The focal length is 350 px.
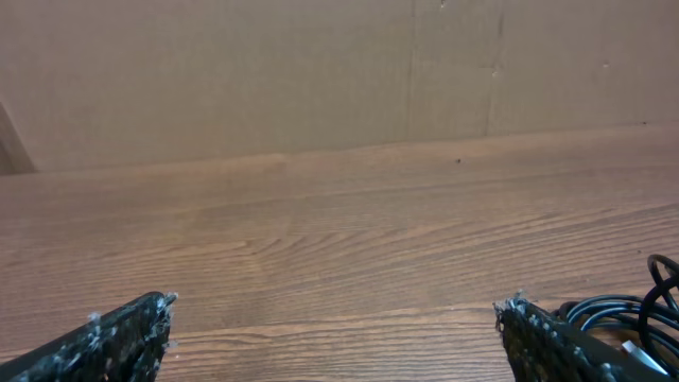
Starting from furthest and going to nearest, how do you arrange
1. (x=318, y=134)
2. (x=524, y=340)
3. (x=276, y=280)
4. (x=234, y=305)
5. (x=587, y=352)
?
(x=318, y=134) → (x=276, y=280) → (x=234, y=305) → (x=524, y=340) → (x=587, y=352)

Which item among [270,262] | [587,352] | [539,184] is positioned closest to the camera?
[587,352]

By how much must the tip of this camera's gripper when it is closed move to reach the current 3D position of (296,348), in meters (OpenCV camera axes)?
(-0.034, 0.092, 0.180)

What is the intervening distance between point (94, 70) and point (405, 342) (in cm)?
60.0

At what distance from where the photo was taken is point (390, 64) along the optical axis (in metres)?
0.563

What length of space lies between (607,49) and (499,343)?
1.878 ft

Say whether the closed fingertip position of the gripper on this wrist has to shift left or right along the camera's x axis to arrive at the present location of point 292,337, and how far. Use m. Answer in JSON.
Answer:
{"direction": "left", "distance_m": 0.039}

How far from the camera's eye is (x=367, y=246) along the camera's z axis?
37.8 centimetres

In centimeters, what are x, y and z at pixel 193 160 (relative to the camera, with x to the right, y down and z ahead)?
(-26.1, -5.5, 61.3)

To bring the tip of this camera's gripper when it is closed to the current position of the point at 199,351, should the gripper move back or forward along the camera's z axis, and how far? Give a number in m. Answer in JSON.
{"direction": "forward", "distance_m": 0.182}

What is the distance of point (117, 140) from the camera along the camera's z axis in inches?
23.43

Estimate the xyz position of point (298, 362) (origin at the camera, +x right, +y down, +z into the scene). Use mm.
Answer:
(-32, 132, 264)

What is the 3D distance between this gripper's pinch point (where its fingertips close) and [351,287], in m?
0.240

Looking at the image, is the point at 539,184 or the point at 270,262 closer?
the point at 270,262

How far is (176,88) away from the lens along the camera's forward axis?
55.9 cm

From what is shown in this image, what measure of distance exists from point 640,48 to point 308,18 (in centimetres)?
55.7

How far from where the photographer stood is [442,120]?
2.018ft

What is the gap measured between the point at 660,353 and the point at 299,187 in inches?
15.96

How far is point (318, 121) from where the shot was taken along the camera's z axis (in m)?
0.601

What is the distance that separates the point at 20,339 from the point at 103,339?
1.125 feet

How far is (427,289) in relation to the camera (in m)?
0.319

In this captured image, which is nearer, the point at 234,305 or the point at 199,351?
the point at 199,351

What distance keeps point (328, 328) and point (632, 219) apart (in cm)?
36.5

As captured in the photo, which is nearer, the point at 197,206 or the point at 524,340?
the point at 524,340

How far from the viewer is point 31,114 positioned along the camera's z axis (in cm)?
56.6

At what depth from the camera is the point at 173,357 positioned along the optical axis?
27.5 centimetres

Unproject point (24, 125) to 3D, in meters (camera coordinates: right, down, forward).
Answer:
(-0.531, -0.111, 0.574)
